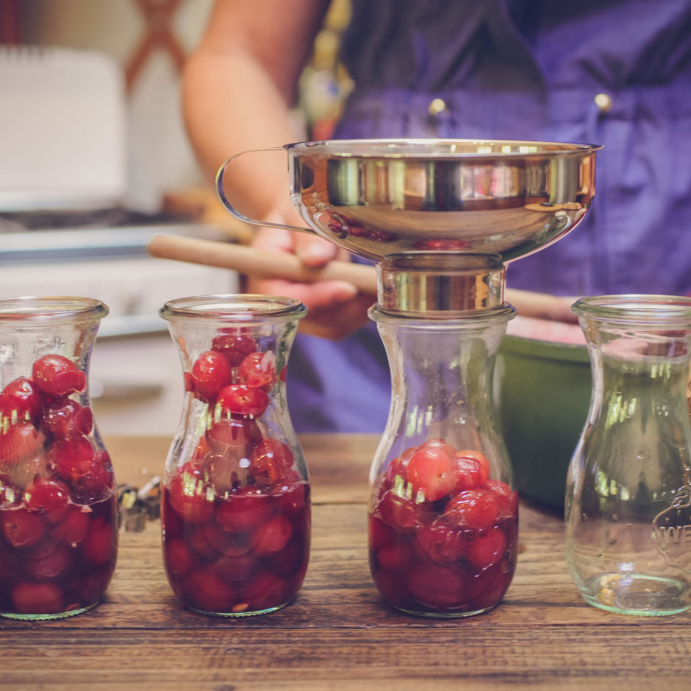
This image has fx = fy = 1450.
Query: What's the 3D distance the stainless steel canning funnel seen at (435, 193) to the wooden spoon seen at (328, 272)?
[A] 114.1 centimeters
[B] 23.2 centimeters
[C] 39.5 centimeters
[D] 67.1 centimeters
Result: B
Query: Estimate the physical length of the stainless steel canning funnel from the picture.
[A] 4.8 centimeters
[B] 16.2 centimeters
[C] 8.8 centimeters
[D] 2.6 centimeters
Result: B
Query: farther from camera: the wooden spoon or the glass jar seen at (37, 460)?
[A] the glass jar
[B] the wooden spoon
Result: B
Query: How far away does the stainless steel canning funnel sit from the point where this was shot?
[A] 88.5 centimeters
[B] 61.3 centimeters
[C] 42.5 centimeters
[D] 29.5 centimeters
Result: B
